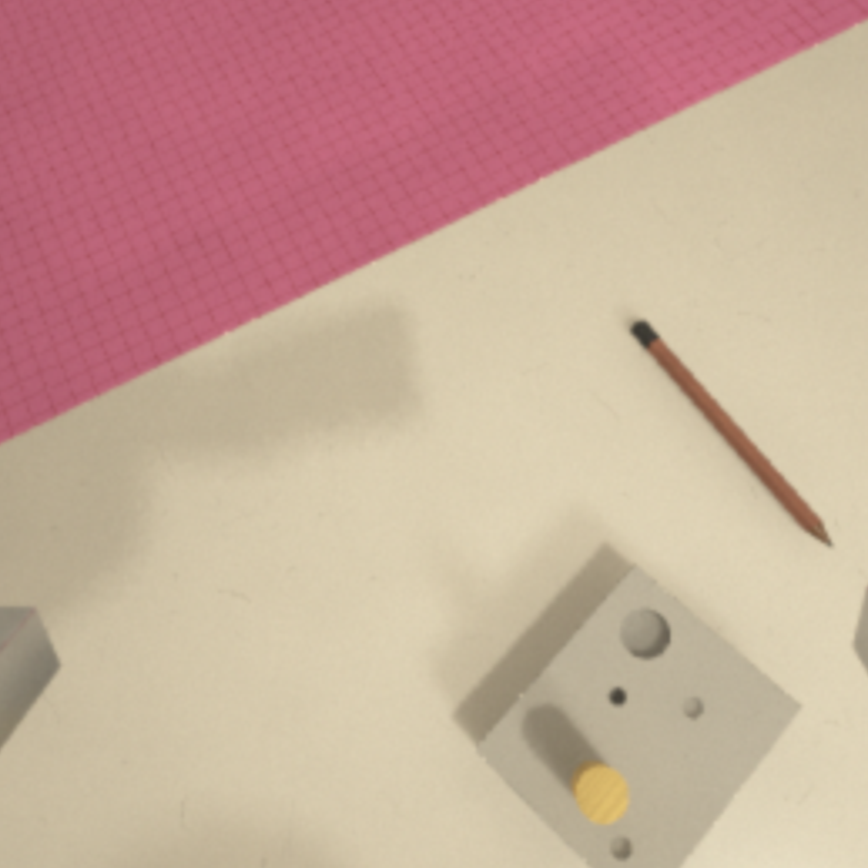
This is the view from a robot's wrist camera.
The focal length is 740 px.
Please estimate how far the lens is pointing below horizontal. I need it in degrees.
67
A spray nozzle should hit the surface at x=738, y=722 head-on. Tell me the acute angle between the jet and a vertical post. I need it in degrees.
0
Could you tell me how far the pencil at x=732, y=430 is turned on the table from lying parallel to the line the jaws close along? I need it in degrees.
56
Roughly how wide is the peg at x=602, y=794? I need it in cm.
1.6
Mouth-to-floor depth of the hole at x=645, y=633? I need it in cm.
0.7
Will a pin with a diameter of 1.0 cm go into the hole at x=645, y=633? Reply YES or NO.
YES
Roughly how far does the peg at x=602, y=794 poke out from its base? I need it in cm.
3.7
